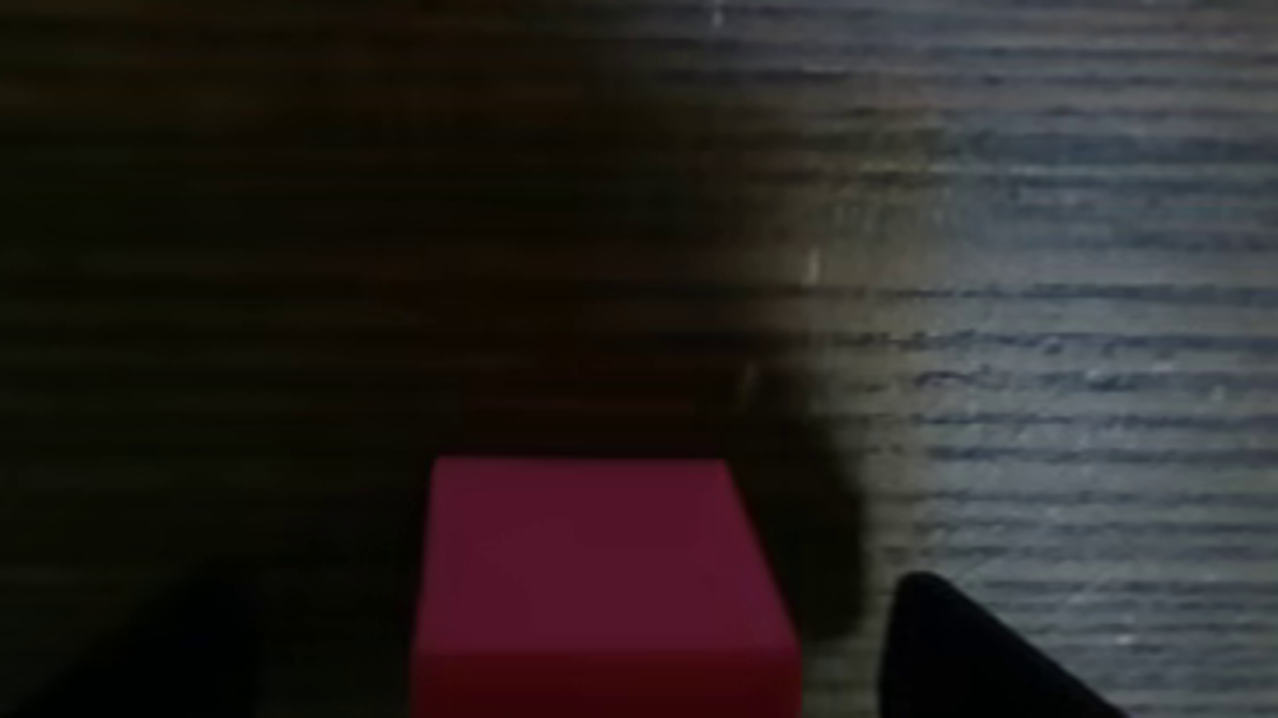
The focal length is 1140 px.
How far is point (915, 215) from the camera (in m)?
0.095
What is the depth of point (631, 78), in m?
0.091
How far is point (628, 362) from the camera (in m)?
0.097
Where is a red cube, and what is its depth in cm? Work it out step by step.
Location: (603, 639)
Opposite edges: (414, 654), (796, 654)
Apparent size = 796 − 414 = 382 px
Physical size ≈ 2.5 cm
Distance = focal length × physical size ÷ apparent size = 1140 × 2.5 ÷ 382 = 7.5 cm
